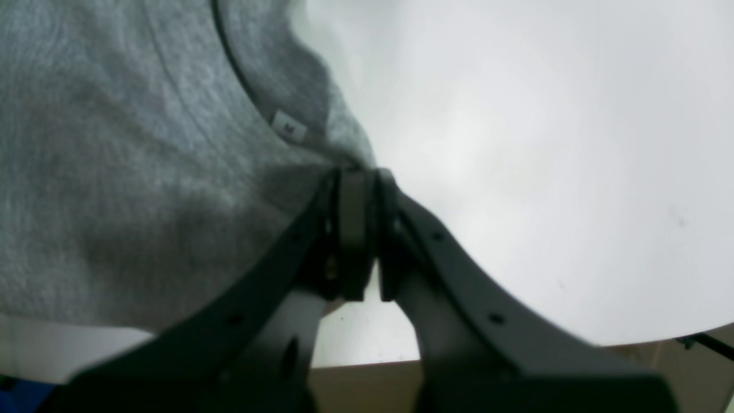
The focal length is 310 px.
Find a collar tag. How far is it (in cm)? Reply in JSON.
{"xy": [288, 127], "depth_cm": 12.3}
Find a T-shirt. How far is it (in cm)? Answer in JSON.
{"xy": [114, 171], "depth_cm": 11.5}
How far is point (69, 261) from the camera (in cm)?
11.7
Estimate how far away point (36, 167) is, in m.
0.111
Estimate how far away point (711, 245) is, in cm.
20.9
